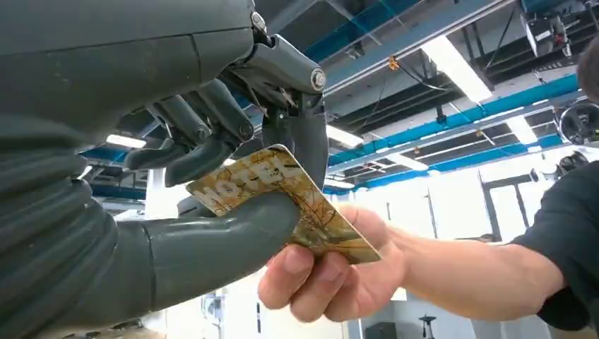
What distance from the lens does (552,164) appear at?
1382 millimetres

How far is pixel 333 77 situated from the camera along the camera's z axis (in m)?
2.59
